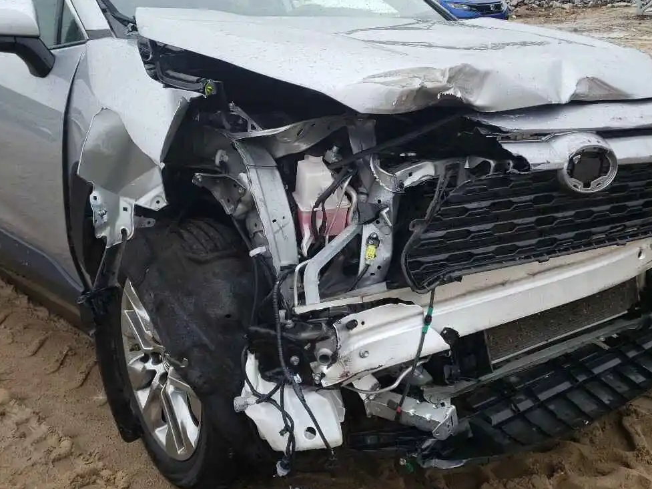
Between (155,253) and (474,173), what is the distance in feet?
3.12

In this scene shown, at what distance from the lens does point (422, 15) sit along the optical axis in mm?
3444

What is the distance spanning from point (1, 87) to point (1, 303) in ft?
4.91

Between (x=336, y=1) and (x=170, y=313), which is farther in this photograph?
(x=336, y=1)

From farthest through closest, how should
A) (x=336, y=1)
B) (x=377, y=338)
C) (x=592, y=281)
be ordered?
(x=336, y=1) > (x=592, y=281) > (x=377, y=338)

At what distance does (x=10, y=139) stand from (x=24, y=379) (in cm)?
103

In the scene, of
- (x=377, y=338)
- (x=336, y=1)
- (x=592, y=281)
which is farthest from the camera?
(x=336, y=1)

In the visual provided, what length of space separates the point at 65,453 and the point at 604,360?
188 cm

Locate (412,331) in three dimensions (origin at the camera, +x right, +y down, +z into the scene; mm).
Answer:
(219, 220, 2057)

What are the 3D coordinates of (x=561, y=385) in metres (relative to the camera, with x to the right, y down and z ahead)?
(0.72, 0.43, 2.49)

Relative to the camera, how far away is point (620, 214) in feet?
7.73

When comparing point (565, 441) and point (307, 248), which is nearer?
point (307, 248)

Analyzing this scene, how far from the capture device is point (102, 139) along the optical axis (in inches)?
96.5

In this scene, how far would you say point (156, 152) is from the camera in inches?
88.1

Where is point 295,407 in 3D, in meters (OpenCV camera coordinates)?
(-0.08, 0.42, 2.08)

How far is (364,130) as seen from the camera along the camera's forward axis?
2107 mm

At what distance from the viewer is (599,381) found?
257 cm

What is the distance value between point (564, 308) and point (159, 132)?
1.35 meters

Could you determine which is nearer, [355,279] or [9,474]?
[355,279]

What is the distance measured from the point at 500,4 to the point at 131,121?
13.4 meters

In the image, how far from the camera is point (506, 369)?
2.36 meters

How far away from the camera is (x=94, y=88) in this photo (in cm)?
261

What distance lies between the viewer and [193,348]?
7.21 ft
